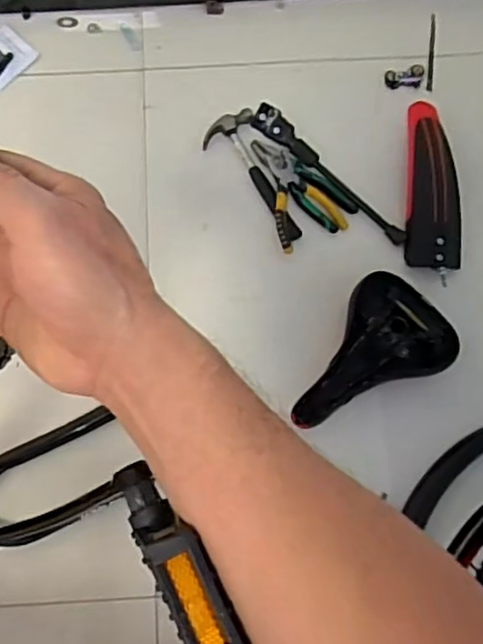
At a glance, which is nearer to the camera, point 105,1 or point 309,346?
point 309,346

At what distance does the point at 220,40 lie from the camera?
40.26 inches

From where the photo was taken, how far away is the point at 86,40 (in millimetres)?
1022

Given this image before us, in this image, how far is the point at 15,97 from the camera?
100.5 centimetres

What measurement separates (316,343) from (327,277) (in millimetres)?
98

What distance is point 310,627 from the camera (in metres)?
0.254

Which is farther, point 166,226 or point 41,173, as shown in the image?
point 166,226

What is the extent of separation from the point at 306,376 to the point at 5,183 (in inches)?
25.44

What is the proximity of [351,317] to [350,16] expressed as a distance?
0.549 metres

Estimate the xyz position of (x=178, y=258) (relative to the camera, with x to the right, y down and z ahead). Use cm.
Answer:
(-9.2, -9.3, 93.2)

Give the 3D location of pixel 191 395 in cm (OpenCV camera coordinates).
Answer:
(-2.2, 3.2, 27.9)

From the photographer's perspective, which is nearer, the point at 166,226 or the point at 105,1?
the point at 166,226

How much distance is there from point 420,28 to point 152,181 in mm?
505

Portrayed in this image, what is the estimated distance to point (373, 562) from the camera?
0.254 meters

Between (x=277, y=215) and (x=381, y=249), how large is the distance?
0.158 m

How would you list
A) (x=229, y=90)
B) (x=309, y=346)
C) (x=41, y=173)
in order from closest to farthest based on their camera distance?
(x=41, y=173), (x=309, y=346), (x=229, y=90)

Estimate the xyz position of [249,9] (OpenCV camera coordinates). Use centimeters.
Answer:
(1.3, -51.9, 105.6)

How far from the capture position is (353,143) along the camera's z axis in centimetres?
100.6

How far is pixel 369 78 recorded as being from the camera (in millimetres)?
1006

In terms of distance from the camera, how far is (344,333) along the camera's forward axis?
0.894 meters

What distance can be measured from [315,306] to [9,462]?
0.461 metres

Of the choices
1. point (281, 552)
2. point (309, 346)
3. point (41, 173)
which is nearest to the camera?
point (281, 552)

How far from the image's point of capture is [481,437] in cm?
86.8
